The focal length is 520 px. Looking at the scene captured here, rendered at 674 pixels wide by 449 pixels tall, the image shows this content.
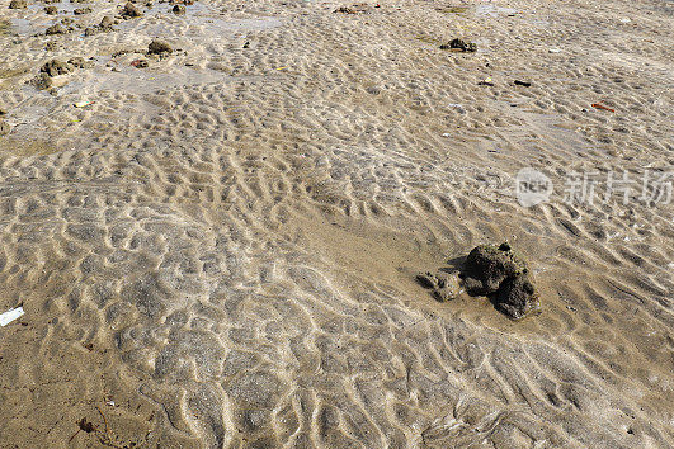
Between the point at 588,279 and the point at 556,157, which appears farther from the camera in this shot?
the point at 556,157

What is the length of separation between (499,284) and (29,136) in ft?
16.9

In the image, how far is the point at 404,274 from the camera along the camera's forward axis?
4075mm

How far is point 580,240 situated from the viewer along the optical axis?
4.52 meters

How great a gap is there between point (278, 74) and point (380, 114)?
196 centimetres

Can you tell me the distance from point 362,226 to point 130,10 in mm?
8544

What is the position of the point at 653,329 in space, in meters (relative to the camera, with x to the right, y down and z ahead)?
(2.10, 0.69, 3.73)

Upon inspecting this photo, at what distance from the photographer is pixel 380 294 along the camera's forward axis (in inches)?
151

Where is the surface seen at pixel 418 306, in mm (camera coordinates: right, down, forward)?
(559, 568, 3766)

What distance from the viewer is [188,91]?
6868 mm

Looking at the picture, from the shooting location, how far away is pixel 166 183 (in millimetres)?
4899

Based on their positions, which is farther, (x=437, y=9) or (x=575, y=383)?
(x=437, y=9)

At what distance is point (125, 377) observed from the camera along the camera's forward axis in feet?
9.97

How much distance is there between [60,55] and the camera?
26.1 ft

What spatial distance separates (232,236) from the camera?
4.28m

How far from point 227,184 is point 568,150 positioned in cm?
372

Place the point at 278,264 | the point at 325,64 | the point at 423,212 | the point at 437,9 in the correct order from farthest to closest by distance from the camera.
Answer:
1. the point at 437,9
2. the point at 325,64
3. the point at 423,212
4. the point at 278,264

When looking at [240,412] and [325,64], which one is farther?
[325,64]

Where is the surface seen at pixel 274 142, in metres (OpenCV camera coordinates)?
(-0.71, -0.93, 5.72)

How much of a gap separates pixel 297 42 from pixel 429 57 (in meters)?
2.31

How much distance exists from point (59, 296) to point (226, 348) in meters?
1.33

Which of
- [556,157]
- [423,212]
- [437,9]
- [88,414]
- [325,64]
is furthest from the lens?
[437,9]

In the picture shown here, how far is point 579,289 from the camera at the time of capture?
402 centimetres
